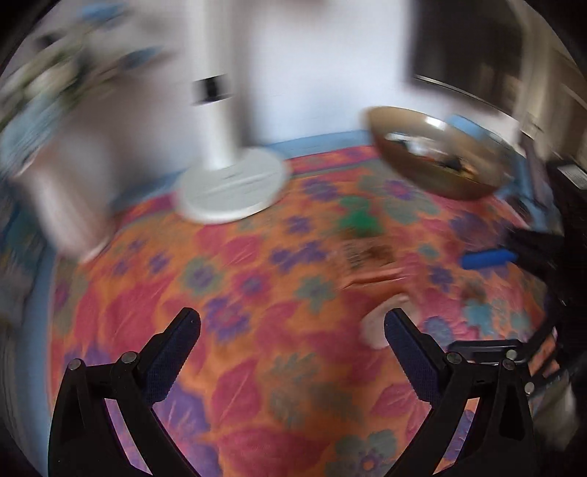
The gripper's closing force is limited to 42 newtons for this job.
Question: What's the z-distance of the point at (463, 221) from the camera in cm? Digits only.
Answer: 25

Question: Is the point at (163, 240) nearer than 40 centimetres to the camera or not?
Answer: yes

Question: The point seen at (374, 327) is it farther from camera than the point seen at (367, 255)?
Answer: no

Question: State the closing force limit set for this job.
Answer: The closing force limit is 42 newtons.

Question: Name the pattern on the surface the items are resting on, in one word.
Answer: Floral

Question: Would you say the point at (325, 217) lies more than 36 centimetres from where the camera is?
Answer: no

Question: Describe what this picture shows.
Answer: Two black gripper fingers reach over a colourful floral surface holding a few small blurry items, with a bowl, a white round base and a vase of flowers behind them.

